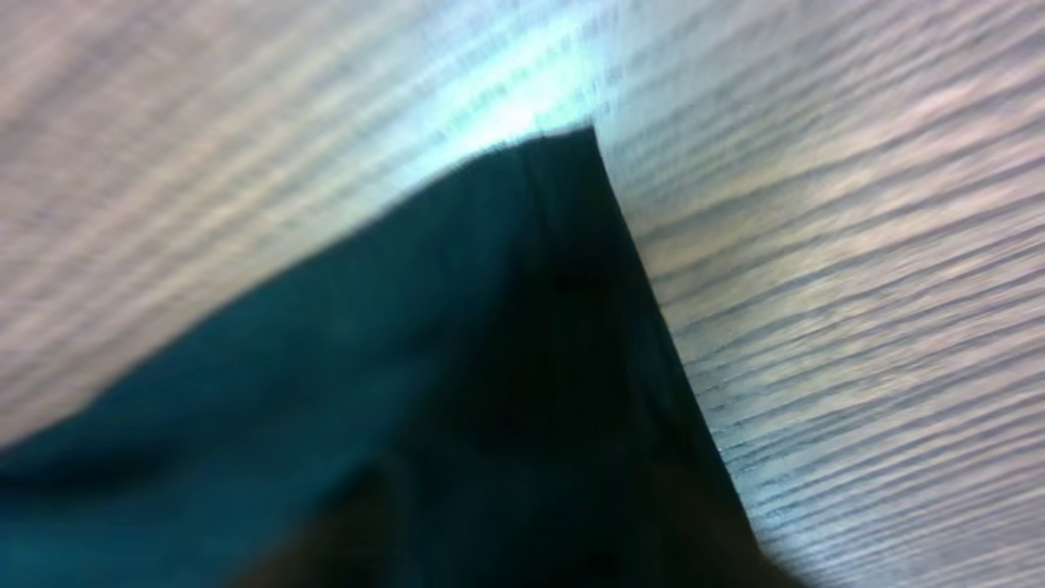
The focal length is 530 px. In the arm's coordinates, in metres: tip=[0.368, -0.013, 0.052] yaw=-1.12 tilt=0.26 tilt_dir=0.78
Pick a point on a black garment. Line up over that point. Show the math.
Black garment: pixel (448, 360)
Spot straight below the gripper: (536, 374)
Gap right in the image ~ -0.026 m
Gap up in the image ~ 0.003 m
Image right, in the arm's axes = (cos(yaw), sin(yaw)) = (cos(-1.12), sin(-1.12)) = (0.436, -0.900)
Image up, in the arm's axes = (-sin(yaw), cos(yaw)) = (0.900, 0.436)
Move = gap right * image right + gap up * image up = -0.026 * (0.436, -0.900) + 0.003 * (0.900, 0.436) = (-0.009, 0.025) m
Target = tip + move = (0.368, -0.013) + (-0.009, 0.025) = (0.359, 0.012) m
Length of the move = sqrt((-0.009)**2 + 0.025**2) = 0.027 m
Already lined up (within 0.02 m)? 0.027 >= 0.02, so no
